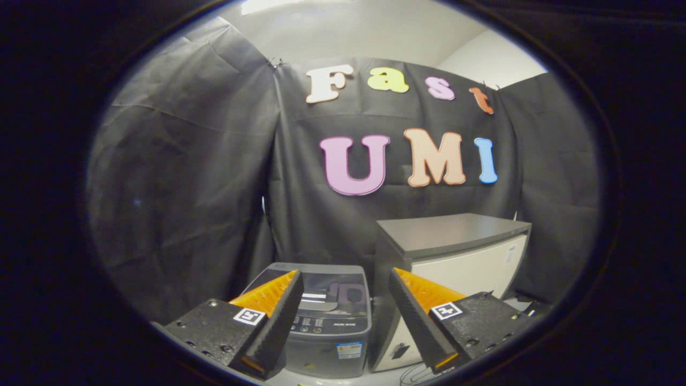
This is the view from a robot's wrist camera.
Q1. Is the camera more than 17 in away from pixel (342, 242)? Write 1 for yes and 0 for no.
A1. 1

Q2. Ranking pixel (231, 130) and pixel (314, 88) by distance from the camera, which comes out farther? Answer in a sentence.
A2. When pixel (231, 130) and pixel (314, 88) are compared by camera distance, the farther is pixel (314, 88).

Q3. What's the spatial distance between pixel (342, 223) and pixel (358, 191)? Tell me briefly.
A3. The 3D distance between pixel (342, 223) and pixel (358, 191) comes to 5 in.

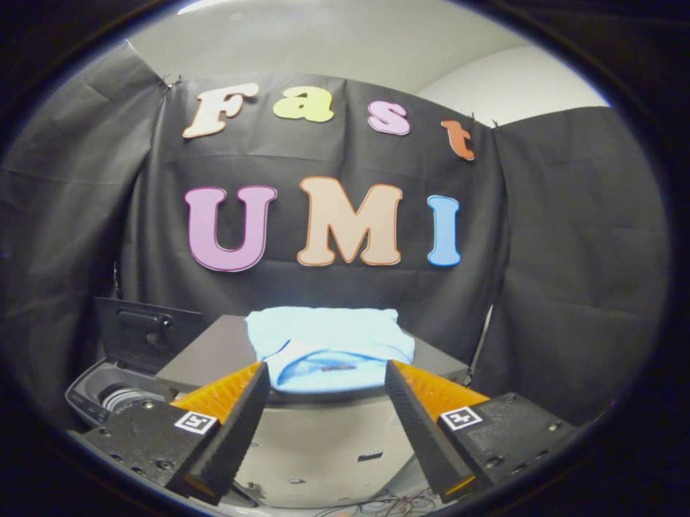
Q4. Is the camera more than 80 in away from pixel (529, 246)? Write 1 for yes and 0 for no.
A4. 0

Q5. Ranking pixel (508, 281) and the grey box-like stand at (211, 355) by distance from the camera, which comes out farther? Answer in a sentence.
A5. When pixel (508, 281) and the grey box-like stand at (211, 355) are compared by camera distance, the farther is pixel (508, 281).

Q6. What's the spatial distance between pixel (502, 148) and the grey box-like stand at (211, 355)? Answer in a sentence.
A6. The 3D distance between pixel (502, 148) and the grey box-like stand at (211, 355) comes to 61 in.

